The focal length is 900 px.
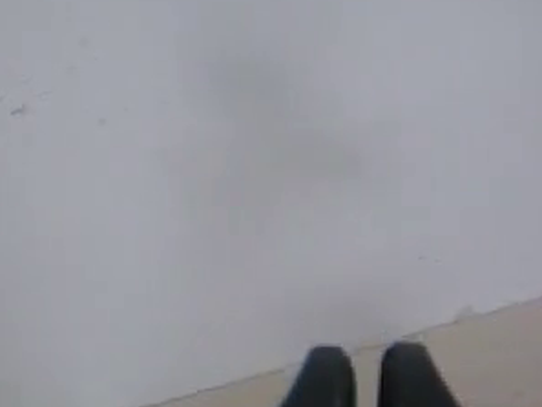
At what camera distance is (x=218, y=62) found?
72.5 cm

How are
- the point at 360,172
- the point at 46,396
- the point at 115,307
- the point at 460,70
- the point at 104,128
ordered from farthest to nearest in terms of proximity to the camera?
the point at 46,396 > the point at 115,307 > the point at 104,128 > the point at 360,172 > the point at 460,70

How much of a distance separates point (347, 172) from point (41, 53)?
0.277 m

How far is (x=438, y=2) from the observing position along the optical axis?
0.639m

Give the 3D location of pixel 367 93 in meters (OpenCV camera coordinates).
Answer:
(0.075, -0.085, 0.691)

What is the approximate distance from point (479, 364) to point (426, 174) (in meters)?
0.155

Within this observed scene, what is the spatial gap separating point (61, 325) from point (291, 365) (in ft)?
0.779

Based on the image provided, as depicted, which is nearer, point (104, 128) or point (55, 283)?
point (104, 128)

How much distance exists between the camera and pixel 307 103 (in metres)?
0.713

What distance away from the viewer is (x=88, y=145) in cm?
80.6

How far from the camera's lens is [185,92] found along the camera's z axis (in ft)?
2.454

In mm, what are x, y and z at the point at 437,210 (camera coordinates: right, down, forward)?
(134, 6, 719)

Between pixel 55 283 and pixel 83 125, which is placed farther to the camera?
pixel 55 283

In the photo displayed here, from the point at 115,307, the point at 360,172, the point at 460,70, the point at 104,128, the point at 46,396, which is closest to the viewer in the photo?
the point at 460,70

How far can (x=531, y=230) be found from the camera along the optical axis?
0.700 meters

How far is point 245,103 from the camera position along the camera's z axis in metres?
0.733

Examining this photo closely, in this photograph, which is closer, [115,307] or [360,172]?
[360,172]

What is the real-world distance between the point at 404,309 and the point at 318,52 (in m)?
0.240

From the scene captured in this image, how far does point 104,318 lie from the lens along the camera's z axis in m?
0.897

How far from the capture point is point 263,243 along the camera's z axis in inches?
31.20

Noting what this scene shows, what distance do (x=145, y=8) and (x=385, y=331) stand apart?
342 millimetres

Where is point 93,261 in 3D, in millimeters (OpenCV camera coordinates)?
(-163, 54, 868)

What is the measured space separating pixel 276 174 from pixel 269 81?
0.083 metres
